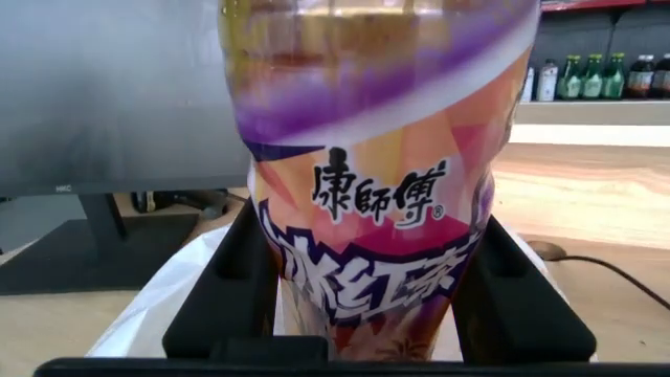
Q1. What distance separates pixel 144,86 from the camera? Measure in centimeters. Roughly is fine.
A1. That's 42 centimeters.

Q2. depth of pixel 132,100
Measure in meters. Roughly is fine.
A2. 0.42 meters or so.

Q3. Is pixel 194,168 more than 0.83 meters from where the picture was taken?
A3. no

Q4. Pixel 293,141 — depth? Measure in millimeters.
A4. Looks like 62 millimeters.

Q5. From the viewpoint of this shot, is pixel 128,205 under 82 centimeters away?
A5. yes

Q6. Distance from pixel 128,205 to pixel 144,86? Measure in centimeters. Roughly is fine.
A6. Roughly 28 centimeters in a straight line.

